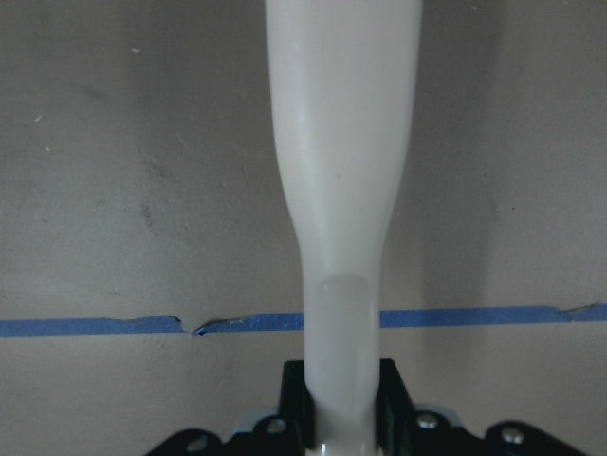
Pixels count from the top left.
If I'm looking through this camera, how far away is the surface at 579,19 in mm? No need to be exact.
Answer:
180 mm
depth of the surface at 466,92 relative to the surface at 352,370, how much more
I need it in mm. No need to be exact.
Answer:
61 mm
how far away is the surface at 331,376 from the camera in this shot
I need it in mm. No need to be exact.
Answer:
130 mm
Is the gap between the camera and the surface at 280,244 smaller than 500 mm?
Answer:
yep
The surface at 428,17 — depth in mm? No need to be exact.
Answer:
181 mm
